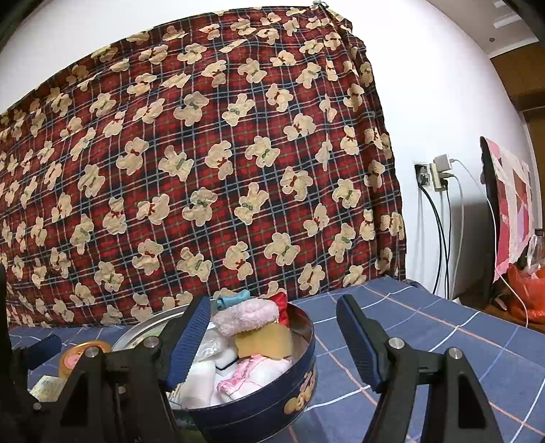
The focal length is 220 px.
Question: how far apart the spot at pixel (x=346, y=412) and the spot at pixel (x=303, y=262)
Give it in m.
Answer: 0.341

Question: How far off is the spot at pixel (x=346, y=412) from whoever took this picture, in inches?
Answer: 5.9

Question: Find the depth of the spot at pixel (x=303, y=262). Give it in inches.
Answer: 18.7

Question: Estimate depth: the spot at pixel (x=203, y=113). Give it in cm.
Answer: 41.9

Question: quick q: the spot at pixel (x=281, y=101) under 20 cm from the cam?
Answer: nope

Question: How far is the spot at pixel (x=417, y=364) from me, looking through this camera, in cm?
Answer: 5.3

